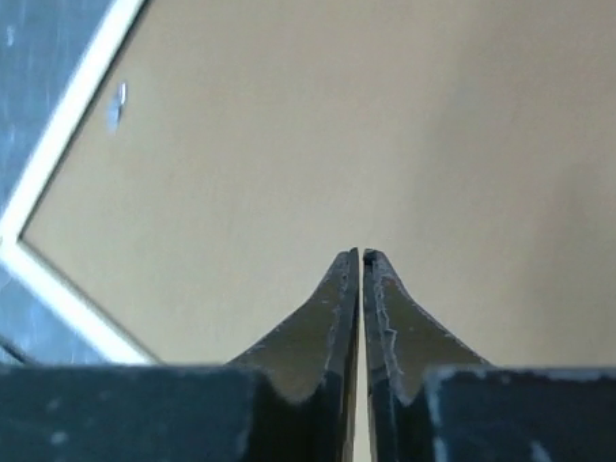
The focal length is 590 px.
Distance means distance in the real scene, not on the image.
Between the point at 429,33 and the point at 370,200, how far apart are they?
0.081m

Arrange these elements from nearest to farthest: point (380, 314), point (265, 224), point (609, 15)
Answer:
point (380, 314) → point (609, 15) → point (265, 224)

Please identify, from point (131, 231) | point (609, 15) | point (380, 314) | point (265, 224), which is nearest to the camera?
point (380, 314)

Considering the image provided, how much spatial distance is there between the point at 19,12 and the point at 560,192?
0.319 meters

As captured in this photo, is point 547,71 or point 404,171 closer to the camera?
point 547,71

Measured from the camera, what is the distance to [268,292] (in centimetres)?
28.8

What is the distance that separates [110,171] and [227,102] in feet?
0.247

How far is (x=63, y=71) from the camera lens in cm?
34.2

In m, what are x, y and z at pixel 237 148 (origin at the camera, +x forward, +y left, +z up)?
(0.296, 0.034, 0.041)

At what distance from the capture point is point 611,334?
230 millimetres

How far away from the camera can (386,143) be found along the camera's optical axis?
0.875 feet

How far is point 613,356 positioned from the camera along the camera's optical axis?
0.754 ft

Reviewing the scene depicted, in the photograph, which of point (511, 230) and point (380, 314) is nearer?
point (380, 314)

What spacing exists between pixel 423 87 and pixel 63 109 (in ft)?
0.625

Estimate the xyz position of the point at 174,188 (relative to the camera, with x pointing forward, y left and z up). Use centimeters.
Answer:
(30.8, 6.7, 2.2)

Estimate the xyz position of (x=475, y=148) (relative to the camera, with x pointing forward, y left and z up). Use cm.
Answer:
(25.1, -7.4, 3.6)

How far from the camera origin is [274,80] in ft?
0.946

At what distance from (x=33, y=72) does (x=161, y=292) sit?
0.154 m

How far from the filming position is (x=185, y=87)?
12.09 inches

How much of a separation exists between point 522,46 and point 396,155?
0.238 feet

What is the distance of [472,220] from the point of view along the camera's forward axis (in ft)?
0.826

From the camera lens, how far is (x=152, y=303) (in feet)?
1.023

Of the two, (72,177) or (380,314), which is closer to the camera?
(380,314)
